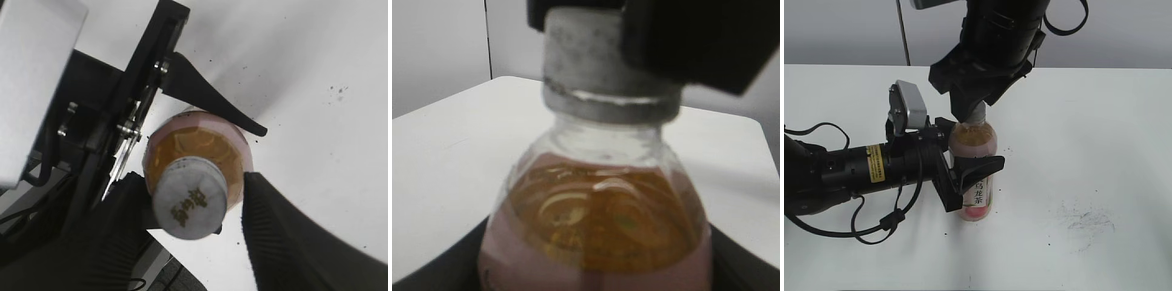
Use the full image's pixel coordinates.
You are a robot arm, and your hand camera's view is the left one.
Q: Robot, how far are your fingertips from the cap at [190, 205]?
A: 13 mm
